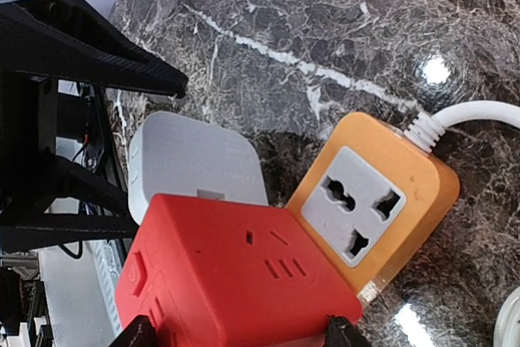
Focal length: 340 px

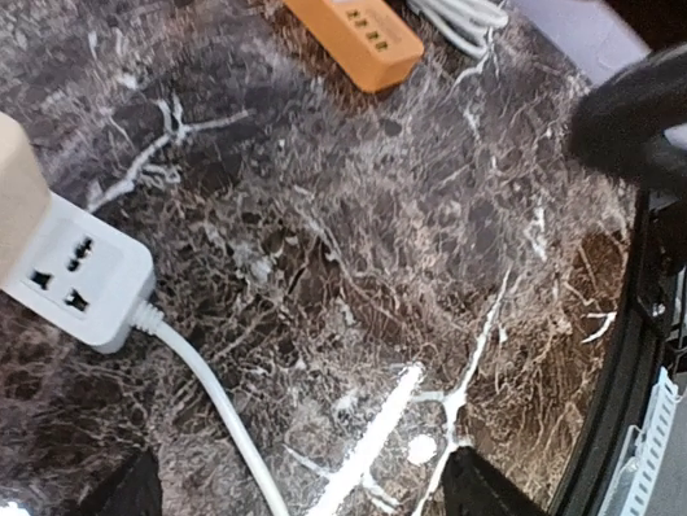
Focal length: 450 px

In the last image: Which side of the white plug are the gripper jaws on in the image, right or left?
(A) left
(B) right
B
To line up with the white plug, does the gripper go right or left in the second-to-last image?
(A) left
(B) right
A
